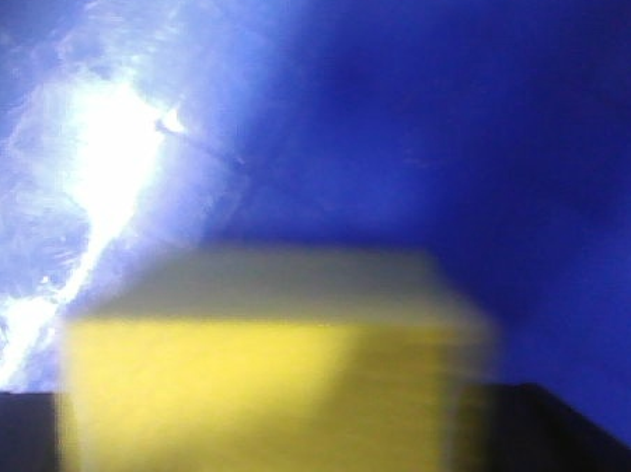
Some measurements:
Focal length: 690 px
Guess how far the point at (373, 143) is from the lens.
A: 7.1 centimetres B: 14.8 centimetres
B
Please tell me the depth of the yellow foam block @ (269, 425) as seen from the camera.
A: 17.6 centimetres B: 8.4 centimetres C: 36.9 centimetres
B
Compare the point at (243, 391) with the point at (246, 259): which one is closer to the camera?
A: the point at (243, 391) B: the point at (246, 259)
A
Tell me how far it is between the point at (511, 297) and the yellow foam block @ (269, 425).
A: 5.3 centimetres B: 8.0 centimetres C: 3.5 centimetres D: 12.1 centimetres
B
